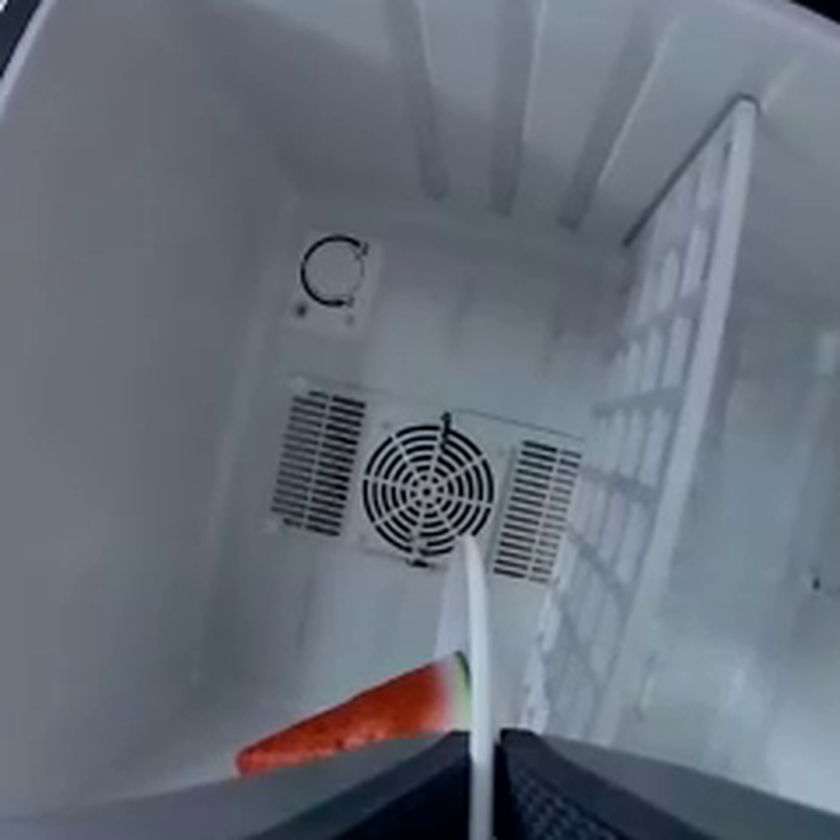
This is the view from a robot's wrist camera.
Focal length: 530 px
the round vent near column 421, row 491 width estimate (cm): 8.3
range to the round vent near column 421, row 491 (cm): 31.9
